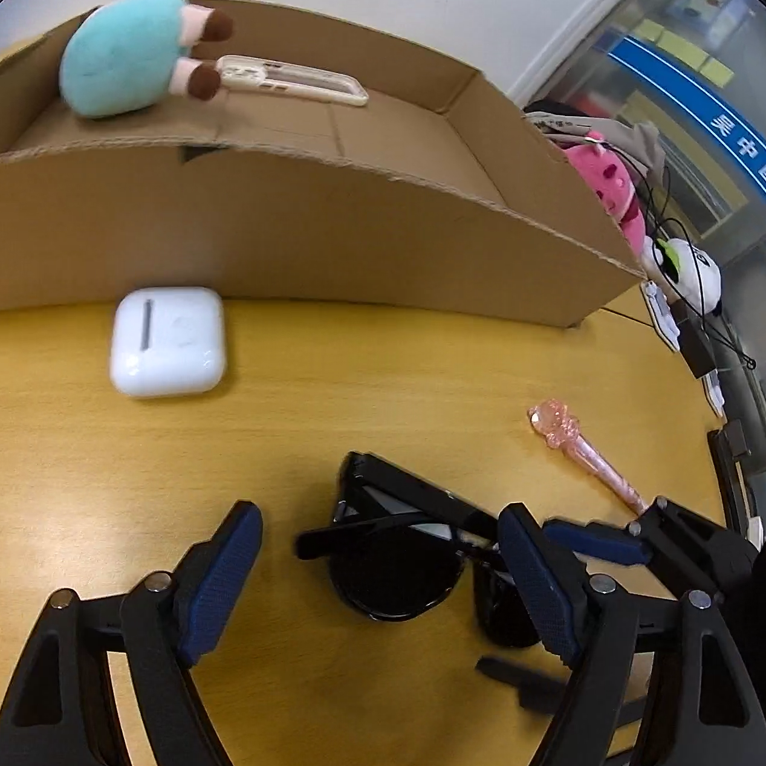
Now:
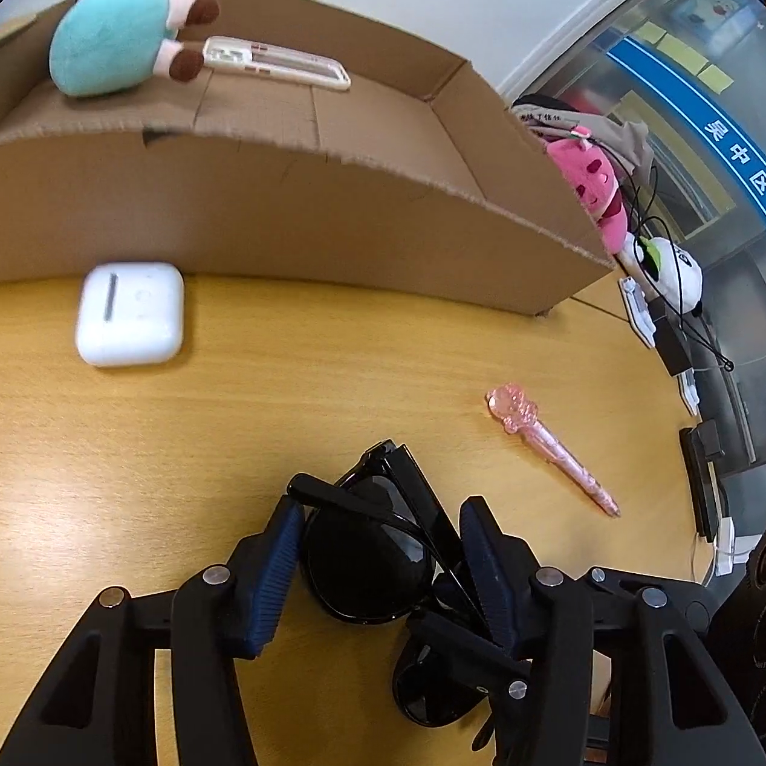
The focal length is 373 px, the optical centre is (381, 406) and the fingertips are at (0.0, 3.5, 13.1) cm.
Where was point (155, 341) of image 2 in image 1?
[197, 370]
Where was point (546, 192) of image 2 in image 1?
[571, 202]
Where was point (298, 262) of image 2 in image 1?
[339, 283]
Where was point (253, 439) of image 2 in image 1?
[307, 467]
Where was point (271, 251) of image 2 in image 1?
[311, 272]
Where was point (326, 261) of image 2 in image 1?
[367, 281]
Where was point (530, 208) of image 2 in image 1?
[556, 218]
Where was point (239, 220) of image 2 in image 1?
[280, 241]
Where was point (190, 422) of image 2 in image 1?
[240, 452]
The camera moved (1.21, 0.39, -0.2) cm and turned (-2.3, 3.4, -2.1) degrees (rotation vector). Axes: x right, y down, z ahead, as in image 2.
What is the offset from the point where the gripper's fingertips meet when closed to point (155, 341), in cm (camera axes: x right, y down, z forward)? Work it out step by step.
Match in image 1: (197, 370)
Lens distortion: too large to triangulate
Depth by eye ≈ 11.3 cm
Right of the camera ≈ -8.0 cm
Down from the camera ≈ -2.3 cm
Offset = (right, down, depth) - fingertips = (-8.0, -2.3, 11.3) - (0.0, 3.5, 13.1) = (-8.0, -5.8, -1.8) cm
Between the fingers? no
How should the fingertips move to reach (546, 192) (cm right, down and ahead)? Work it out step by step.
Match in image 1: (571, 202)
Lens distortion: too large to triangulate
Depth by eye ≈ 24.1 cm
Right of the camera ≈ 13.2 cm
Down from the camera ≈ -17.2 cm
Offset = (right, down, depth) - fingertips = (13.2, -17.2, 24.1) - (0.0, 3.5, 13.1) = (13.2, -20.7, 11.0) cm
Between the fingers? no
